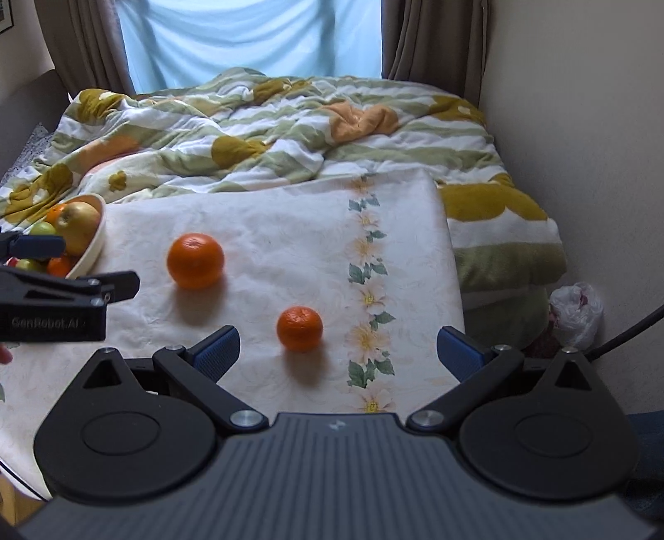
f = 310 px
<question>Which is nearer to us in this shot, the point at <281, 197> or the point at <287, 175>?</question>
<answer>point at <281, 197></answer>
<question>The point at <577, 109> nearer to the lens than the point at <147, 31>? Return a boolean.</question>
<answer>true</answer>
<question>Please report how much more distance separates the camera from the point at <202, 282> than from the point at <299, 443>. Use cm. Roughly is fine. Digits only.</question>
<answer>21</answer>
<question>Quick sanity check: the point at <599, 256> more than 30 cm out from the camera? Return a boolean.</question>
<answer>true</answer>
